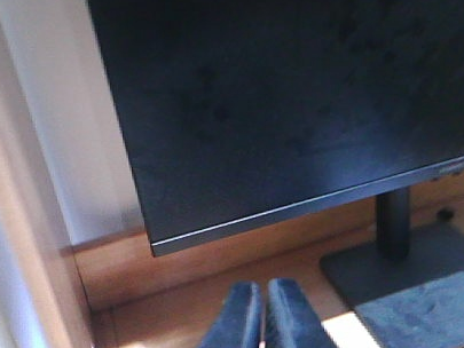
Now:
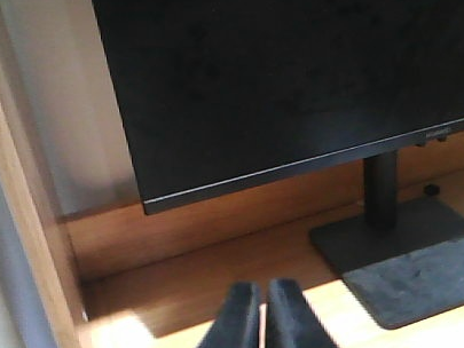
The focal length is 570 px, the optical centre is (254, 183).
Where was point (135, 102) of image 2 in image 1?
[143, 145]
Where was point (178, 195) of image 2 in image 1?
[186, 236]
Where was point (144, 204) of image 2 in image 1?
[152, 245]
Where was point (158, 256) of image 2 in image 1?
[167, 285]
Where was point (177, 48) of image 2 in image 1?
[185, 91]
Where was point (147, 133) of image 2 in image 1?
[155, 175]
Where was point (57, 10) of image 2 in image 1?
[66, 42]
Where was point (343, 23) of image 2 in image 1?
[354, 61]
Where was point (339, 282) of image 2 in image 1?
[352, 315]
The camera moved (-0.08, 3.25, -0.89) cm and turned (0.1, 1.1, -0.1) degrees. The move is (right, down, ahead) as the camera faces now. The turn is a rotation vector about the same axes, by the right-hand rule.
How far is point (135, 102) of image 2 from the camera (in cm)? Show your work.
In image 1: (143, 145)
Lens distortion: small
Without the rotation = (143, 145) rotated by (-0.1, -1.1, 0.1) degrees = (132, 146)
Parallax in y = 146 - 102 = 44 px
Pixels from centre = 146 - 183 = -37 px
Depth = (focal length * move down - pixels from centre * move ahead) / parallax = (570 * 3.25 - (-37) * (-0.89)) / 44 = (1852.5 - 32.93) / 44 = 1819.57 / 44 = 41.4 cm
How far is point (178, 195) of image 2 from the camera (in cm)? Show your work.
In image 1: (186, 236)
Lens distortion: small
Without the rotation = (186, 236) rotated by (-0.1, -1.1, 0.1) degrees = (175, 237)
Parallax in y = 237 - 195 = 42 px
Pixels from centre = 237 - 183 = 54 px
Depth = (focal length * move down - pixels from centre * move ahead) / parallax = (570 * 3.25 - 54 * (-0.89)) / 42 = (1852.5 - (-48.06)) / 42 = 1900.56 / 42 = 45.3 cm
